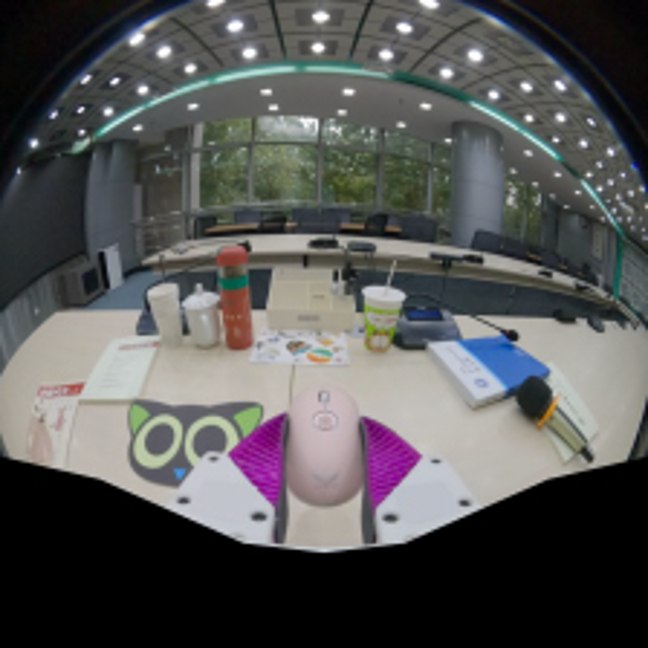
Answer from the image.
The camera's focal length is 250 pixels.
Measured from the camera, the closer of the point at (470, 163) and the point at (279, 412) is the point at (279, 412).
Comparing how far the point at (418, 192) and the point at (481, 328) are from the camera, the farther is the point at (418, 192).
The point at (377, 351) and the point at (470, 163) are 4.23 meters apart.
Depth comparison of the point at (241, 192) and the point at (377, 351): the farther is the point at (241, 192).
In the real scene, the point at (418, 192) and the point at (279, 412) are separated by 5.87 meters, point to point.
